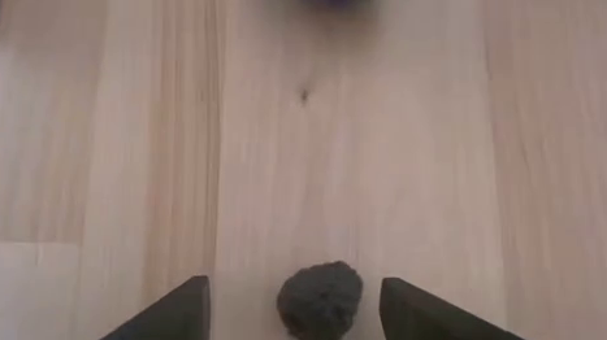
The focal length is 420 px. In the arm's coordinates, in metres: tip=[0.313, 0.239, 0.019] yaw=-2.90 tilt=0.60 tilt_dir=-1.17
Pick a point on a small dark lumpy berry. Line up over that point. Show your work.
Small dark lumpy berry: at (320, 295)
Spot straight below the gripper: (303, 303)
Error right in the picture ≈ 0.005 m
Error up in the picture ≈ 0.002 m
Picture right, in the arm's axes = (cos(yaw), sin(yaw)) = (cos(-2.90), sin(-2.90)) = (-0.971, -0.239)
Picture up, in the arm's axes = (-sin(yaw), cos(yaw)) = (0.239, -0.971)
Move = error right × picture right + error up × picture up = 0.005 × (-0.971, -0.239) + 0.002 × (0.239, -0.971) = (-0.004, -0.003) m
New position = tip + move = (0.313, 0.239) + (-0.004, -0.003) = (0.309, 0.236) m
Length of the move = √((-0.004)² + (-0.003)²) = 0.005 m
Lined up to begin with (within 0.02 m)? 0.005 < 0.02, so yes
